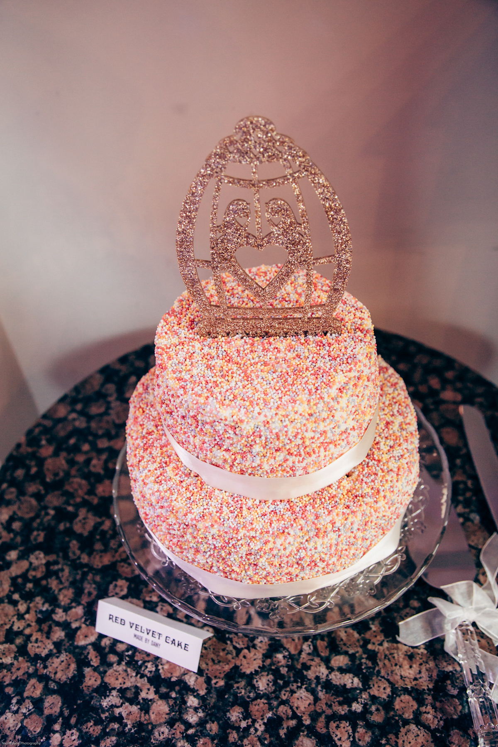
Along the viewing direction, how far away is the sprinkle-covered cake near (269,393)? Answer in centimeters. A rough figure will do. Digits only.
50
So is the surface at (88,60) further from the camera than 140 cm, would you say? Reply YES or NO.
NO
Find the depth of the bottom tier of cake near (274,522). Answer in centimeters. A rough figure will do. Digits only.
52
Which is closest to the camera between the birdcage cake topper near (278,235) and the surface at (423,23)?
birdcage cake topper near (278,235)
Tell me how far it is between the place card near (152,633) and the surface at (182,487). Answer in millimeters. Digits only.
143
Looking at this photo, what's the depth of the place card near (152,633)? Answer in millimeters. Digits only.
580
